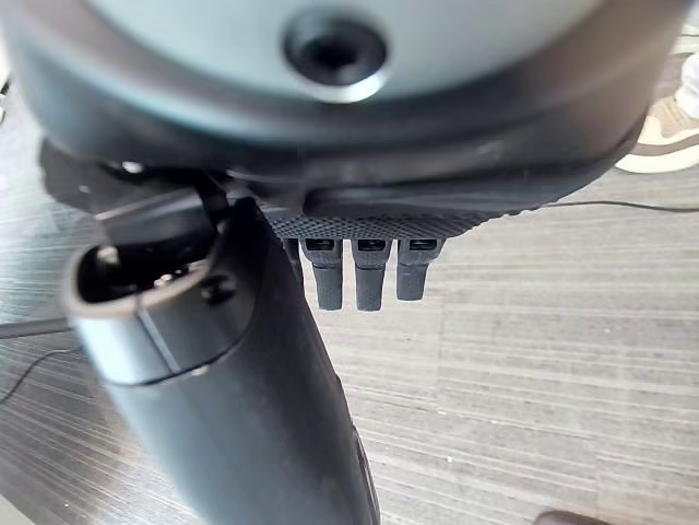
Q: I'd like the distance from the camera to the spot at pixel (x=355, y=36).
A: about 4.4 cm
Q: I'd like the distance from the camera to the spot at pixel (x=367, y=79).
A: about 4.8 cm
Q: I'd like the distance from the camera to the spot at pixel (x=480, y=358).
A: about 60.7 cm
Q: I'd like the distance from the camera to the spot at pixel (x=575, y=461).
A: about 50.3 cm
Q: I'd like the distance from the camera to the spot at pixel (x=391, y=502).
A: about 59.4 cm
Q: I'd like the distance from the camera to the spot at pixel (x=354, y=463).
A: about 9.6 cm
